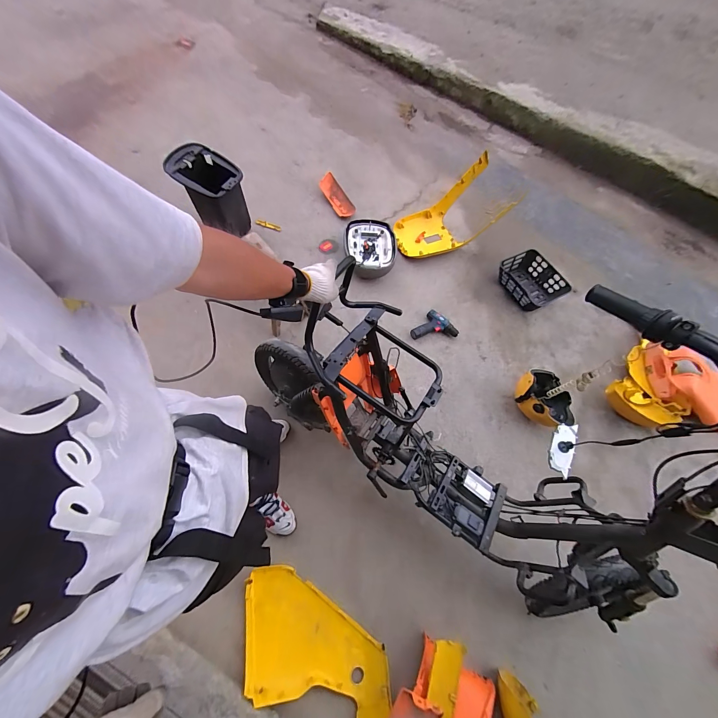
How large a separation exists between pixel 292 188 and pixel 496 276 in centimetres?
125.9

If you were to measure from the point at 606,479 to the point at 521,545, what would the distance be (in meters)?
0.565

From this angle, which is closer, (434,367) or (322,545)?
(434,367)

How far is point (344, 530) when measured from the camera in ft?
3.844

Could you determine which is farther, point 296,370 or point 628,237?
point 628,237

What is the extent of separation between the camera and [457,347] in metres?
1.509

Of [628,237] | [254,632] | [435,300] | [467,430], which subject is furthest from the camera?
[628,237]

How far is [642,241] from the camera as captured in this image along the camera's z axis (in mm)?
1807

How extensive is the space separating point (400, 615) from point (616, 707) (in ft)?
2.301

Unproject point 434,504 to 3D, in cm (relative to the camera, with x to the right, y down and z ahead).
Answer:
(23.8, 45.4, 97.3)

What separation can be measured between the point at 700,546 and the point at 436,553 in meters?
0.740

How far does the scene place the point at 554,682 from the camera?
3.255 feet

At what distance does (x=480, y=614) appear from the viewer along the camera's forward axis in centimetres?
105.6

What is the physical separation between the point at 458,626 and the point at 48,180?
1.416 metres

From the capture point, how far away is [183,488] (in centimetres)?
36.7

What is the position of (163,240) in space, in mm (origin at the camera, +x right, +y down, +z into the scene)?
(-174, -105, 276)

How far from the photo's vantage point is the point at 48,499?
0.629 feet

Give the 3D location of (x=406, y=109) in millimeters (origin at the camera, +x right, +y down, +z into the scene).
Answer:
(343, -1810, 2256)

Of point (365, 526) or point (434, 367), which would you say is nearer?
point (434, 367)

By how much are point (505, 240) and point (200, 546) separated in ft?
7.460

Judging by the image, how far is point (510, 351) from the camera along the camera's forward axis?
1.507 meters

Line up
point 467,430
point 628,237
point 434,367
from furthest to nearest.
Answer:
point 628,237, point 467,430, point 434,367

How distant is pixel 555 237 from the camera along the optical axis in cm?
195.4
